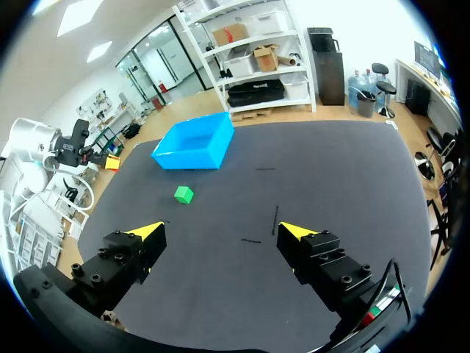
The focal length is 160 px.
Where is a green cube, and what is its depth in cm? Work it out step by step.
Location: (183, 193)
Endpoints: (176, 190), (192, 199)
Apparent span = √((192 - 176)² + (199 - 190)²) = 18 px
Actual span ≈ 4.3 cm
Distance = focal length × actual span / apparent span = 160 × 4.3 / 18 = 38.2 cm
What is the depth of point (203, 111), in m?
2.54
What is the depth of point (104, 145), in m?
3.12
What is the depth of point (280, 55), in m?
1.41
